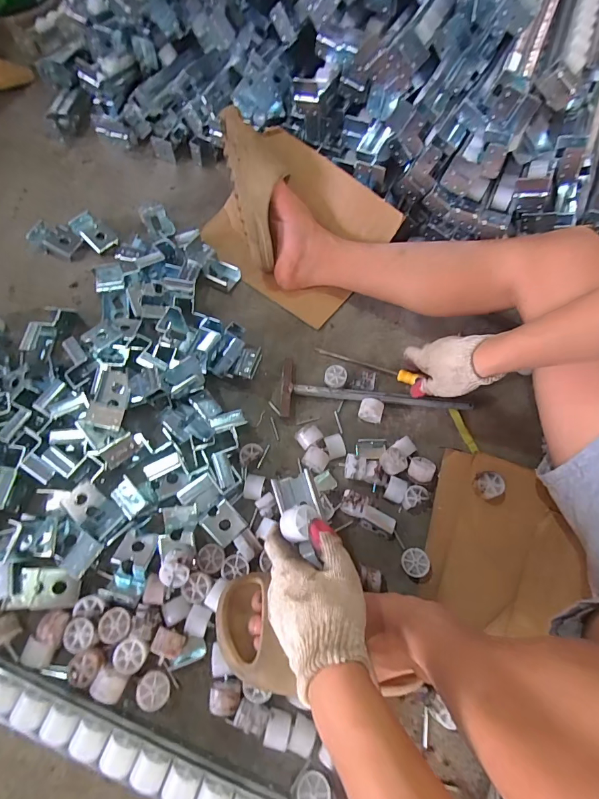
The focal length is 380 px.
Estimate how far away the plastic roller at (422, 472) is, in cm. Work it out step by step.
Edges: (407, 470), (436, 470)
Physical span across the line of sight ≈ 4.2 cm
Apparent span = 436 - 407 = 29 px
Depth = focal length × physical span / apparent span = 380 × 4.2 / 29 = 55.0 cm
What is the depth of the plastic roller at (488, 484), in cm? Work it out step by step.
Edges: (474, 485), (506, 485)
Physical span across the line of sight ≈ 4.5 cm
Apparent span = 506 - 474 = 32 px
Depth = focal length × physical span / apparent span = 380 × 4.5 / 32 = 53.4 cm
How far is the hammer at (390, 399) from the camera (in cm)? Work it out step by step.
Edges: (284, 366), (470, 409)
Physical span across the line of sight ≈ 30.5 cm
Apparent span = √((470 - 284)² + (409 - 366)²) = 191 px
Depth = focal length × physical span / apparent span = 380 × 30.5 / 191 = 60.7 cm
